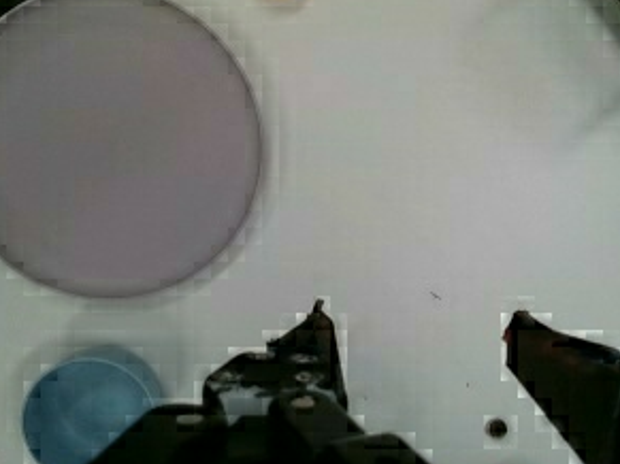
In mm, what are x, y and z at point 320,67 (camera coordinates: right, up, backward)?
(9, 135, -535)

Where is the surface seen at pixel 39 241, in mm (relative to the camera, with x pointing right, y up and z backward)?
(-210, -7, -508)

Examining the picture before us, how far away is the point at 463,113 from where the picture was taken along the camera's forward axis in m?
0.538

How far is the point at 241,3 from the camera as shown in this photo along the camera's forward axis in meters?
0.531

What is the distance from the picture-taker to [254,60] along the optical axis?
1.747ft

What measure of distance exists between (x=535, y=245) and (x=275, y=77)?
0.824ft

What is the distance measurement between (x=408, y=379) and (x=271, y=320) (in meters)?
0.120

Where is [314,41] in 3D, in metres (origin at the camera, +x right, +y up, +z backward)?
(0.003, 0.156, -0.534)

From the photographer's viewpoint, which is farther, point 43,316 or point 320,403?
point 43,316

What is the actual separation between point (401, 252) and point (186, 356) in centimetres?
19.4

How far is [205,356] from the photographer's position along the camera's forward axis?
1.746ft

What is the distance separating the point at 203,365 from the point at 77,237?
0.142 meters

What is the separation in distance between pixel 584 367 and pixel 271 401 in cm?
7.2

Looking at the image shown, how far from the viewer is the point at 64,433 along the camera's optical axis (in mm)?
520

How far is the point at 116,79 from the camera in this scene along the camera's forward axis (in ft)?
1.668

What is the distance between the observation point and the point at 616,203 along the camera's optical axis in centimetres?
53.7

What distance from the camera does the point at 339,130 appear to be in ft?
1.757

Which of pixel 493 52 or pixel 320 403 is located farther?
pixel 493 52

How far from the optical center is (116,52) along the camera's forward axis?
50.7 centimetres

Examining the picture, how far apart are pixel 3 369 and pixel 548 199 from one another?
462 millimetres
